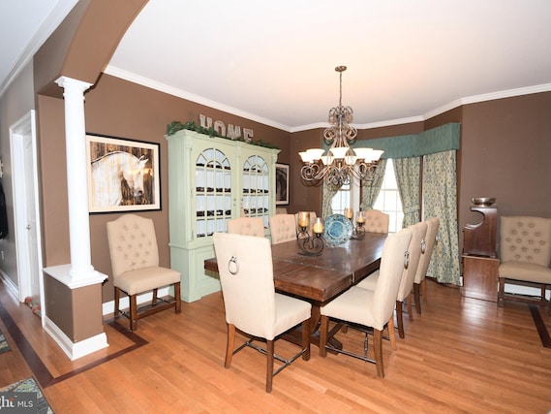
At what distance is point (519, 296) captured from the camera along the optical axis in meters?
3.57

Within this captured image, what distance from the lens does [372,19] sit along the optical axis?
2.17m

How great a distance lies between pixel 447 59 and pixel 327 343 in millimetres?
2929

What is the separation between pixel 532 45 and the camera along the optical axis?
251cm

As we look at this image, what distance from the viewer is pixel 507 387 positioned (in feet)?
6.45

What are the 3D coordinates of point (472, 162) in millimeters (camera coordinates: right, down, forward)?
(2757, -625, 3941)

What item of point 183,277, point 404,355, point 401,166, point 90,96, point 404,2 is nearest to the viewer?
point 404,2

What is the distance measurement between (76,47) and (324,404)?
2.99 meters

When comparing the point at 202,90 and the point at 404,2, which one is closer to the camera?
the point at 404,2

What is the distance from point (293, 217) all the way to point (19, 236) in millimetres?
3306

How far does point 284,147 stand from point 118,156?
3.11 metres

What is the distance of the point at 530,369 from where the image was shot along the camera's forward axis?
2.16 meters

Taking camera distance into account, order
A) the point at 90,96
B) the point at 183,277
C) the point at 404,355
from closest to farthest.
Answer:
the point at 404,355, the point at 90,96, the point at 183,277

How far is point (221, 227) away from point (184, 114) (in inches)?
62.0

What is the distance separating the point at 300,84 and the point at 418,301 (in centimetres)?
287

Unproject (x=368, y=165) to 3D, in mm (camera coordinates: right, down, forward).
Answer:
(1077, -482, 3270)

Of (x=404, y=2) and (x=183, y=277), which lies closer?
(x=404, y=2)

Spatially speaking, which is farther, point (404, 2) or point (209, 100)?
point (209, 100)

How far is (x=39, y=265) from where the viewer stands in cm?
275

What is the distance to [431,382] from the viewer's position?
203 centimetres

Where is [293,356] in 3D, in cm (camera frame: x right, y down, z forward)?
(15, 122, 232)

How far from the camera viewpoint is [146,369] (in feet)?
7.20

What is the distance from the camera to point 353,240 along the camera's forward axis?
329 centimetres
